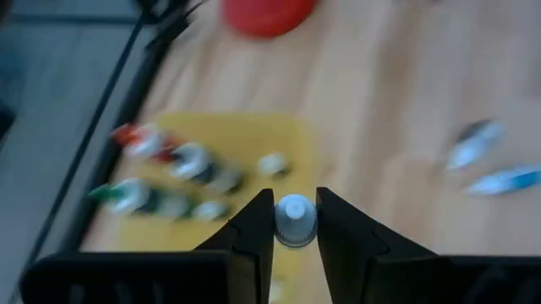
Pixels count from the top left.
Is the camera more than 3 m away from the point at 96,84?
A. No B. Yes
A.

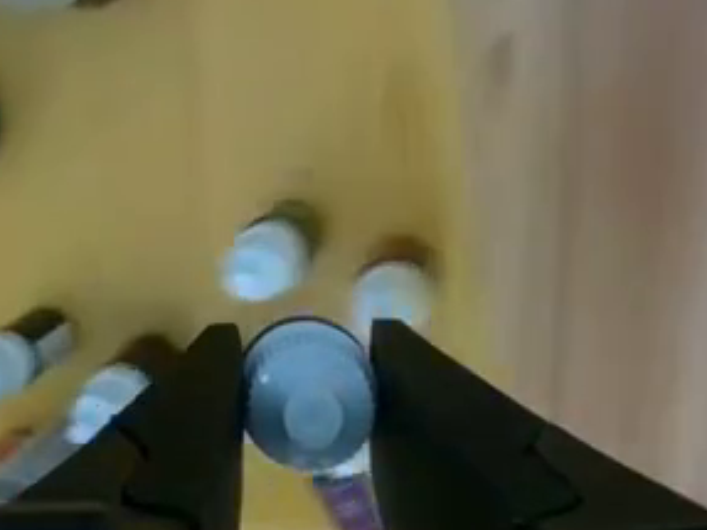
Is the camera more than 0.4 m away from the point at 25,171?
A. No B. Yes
A.

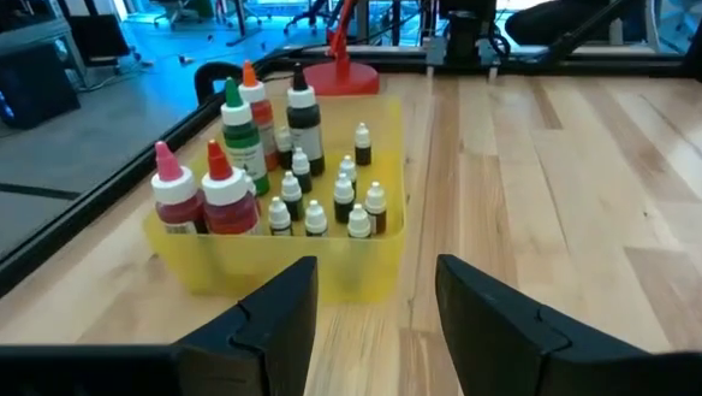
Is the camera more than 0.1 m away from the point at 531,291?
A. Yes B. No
A.

